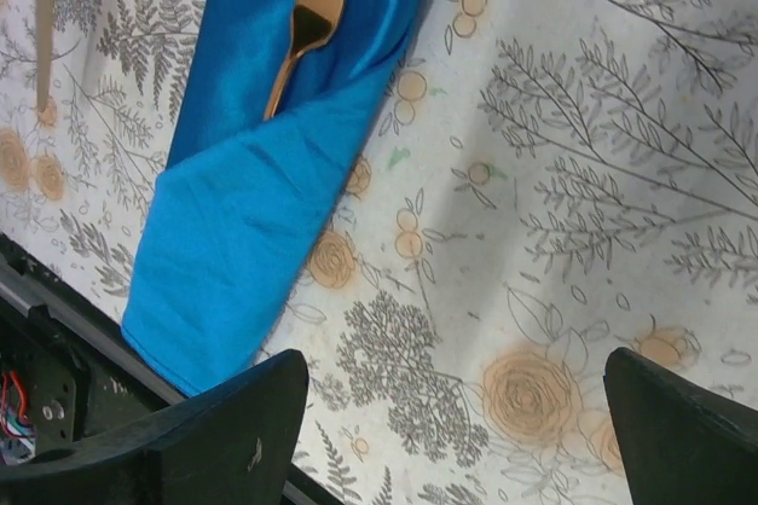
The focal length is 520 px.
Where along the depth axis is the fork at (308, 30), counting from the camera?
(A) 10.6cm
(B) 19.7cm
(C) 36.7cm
(B) 19.7cm

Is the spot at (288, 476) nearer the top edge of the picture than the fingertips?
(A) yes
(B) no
(B) no

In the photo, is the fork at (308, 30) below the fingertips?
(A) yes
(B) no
(B) no

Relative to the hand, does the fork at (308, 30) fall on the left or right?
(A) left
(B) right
(A) left

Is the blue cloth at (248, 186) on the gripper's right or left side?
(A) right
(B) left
(B) left

